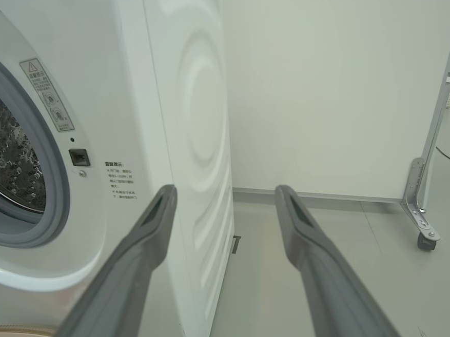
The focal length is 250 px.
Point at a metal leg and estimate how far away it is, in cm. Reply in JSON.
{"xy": [429, 237], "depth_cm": 72.5}
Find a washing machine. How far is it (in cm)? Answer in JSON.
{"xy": [57, 92], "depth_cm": 26.8}
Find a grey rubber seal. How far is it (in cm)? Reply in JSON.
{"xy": [9, 226], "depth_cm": 43.4}
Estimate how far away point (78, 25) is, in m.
0.217
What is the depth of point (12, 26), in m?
0.242
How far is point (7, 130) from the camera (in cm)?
46.0
